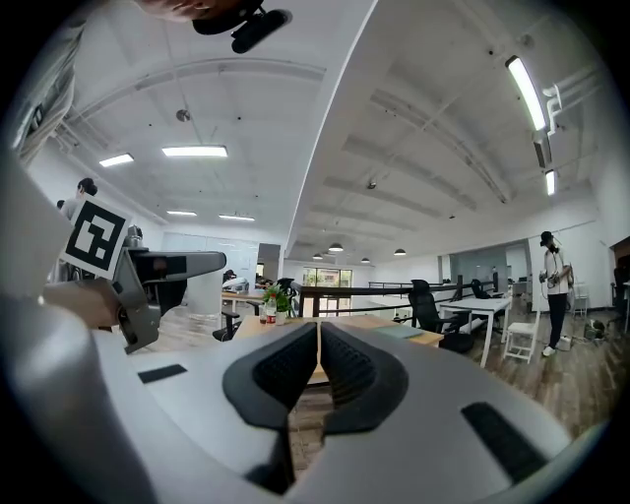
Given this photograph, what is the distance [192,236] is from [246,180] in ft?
11.83

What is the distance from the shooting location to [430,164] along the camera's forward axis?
106.73 inches

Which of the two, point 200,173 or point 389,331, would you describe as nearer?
point 389,331

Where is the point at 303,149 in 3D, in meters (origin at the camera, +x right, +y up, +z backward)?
(-0.332, 2.222, -2.854)

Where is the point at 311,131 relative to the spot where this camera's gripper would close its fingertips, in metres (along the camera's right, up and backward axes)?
(-0.135, 2.348, -2.286)

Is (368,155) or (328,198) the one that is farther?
(328,198)

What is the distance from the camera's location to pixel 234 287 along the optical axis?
7.045 ft

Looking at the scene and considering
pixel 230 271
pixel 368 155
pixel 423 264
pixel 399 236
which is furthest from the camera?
pixel 399 236

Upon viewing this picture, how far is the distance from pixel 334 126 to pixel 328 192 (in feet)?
12.25

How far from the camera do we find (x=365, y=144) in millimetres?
2543

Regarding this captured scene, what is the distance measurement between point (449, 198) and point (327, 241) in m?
5.61

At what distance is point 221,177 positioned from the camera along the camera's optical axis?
3715 mm

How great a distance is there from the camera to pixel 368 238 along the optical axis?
8085mm

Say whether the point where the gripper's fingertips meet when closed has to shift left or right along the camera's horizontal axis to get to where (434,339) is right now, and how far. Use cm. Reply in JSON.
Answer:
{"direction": "right", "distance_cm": 73.5}

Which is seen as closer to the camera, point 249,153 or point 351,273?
point 249,153

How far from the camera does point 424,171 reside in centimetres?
299.3

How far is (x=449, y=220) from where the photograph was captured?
491.4 cm

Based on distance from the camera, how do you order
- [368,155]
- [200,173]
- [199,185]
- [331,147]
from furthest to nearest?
1. [199,185]
2. [200,173]
3. [368,155]
4. [331,147]

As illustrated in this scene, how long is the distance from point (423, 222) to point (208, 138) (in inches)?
321.61

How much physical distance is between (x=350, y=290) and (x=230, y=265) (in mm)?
5466

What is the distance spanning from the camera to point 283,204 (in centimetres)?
541.4

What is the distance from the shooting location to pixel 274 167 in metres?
3.45

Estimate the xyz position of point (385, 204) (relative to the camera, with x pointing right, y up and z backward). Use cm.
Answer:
(235.5, 167.2, -489.8)

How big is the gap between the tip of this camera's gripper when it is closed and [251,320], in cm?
111.8

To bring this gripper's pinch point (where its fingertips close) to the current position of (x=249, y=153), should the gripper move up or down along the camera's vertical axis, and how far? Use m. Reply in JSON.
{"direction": "up", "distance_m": 2.336}

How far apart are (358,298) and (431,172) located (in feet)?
27.64

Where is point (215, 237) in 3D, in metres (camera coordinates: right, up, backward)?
(-4.243, 0.556, -5.351)
